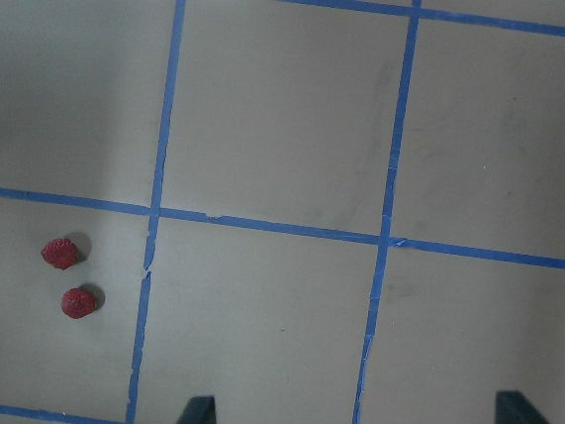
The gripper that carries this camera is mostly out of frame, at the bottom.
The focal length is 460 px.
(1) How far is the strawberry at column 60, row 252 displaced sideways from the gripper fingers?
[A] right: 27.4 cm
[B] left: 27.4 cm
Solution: [B]
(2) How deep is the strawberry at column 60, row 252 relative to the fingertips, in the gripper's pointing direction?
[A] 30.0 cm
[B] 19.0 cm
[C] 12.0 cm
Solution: [A]
